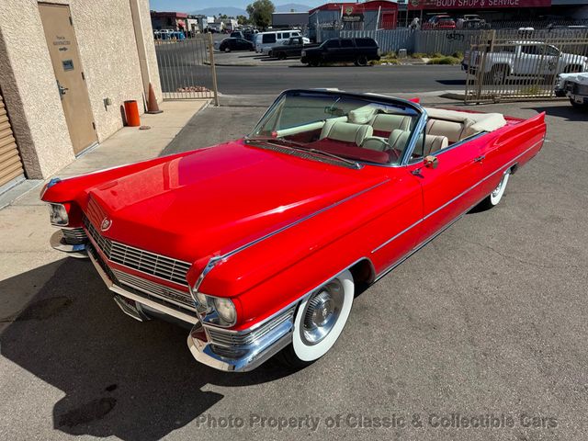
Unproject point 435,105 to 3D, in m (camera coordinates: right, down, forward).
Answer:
(4.04, -3.30, 12.30)

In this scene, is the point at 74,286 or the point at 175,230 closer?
the point at 175,230

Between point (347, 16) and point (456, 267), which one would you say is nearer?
point (456, 267)

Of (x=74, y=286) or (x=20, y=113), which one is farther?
(x=20, y=113)

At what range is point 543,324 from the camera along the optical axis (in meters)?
3.14

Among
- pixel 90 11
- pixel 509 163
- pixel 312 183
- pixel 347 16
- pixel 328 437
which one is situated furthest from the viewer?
pixel 347 16

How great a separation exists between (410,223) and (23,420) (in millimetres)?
2721

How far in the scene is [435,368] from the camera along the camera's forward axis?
2.75 m

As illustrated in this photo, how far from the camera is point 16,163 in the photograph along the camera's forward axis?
19.4ft

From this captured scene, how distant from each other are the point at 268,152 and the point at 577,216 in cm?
377

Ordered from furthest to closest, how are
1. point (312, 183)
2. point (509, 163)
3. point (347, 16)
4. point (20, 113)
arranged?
1. point (347, 16)
2. point (20, 113)
3. point (509, 163)
4. point (312, 183)

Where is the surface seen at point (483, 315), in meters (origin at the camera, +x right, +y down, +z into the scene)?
(1.44, 0.72, 3.26)

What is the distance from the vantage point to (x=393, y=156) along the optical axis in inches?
129

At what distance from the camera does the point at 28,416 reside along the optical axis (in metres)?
2.43

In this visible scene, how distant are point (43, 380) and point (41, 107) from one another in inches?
189

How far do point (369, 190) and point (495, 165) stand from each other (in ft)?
7.08

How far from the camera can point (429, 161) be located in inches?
132

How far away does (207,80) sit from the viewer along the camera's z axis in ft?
61.3

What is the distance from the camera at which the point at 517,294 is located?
3.50 metres

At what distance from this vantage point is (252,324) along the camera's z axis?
2096mm

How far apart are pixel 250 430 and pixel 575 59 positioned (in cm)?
1569

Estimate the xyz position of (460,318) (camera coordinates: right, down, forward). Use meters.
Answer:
(1.26, 0.74, 3.23)

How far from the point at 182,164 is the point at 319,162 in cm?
110
